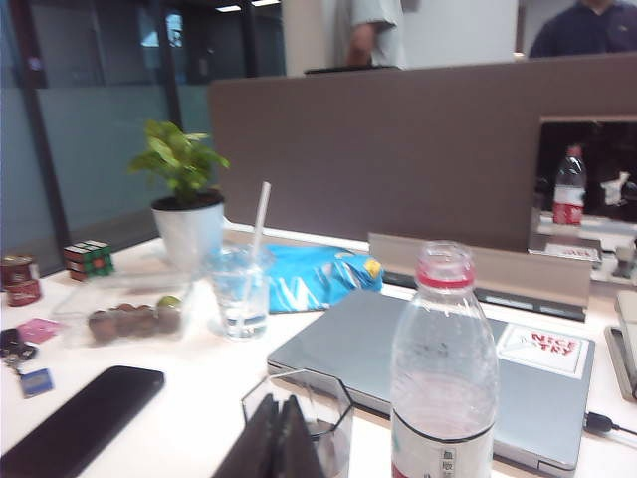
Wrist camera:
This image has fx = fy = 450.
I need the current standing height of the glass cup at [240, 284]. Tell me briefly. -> The glass cup at [240, 284] stands 11.0 cm high.
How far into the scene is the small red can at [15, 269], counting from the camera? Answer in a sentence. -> The camera is separated from the small red can at [15, 269] by 73.8 cm.
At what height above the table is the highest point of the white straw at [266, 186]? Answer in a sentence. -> The top of the white straw at [266, 186] is 19.0 cm above the table.
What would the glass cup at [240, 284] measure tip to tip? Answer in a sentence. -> Based on the photo, the length of the glass cup at [240, 284] is estimated at 12.4 cm.
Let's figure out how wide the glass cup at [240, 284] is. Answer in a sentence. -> To grasp the glass cup at [240, 284], the gripper must open about 7.0 cm.
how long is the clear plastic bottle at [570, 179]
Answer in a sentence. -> The span of the clear plastic bottle at [570, 179] along its longest direction is 13.4 cm.
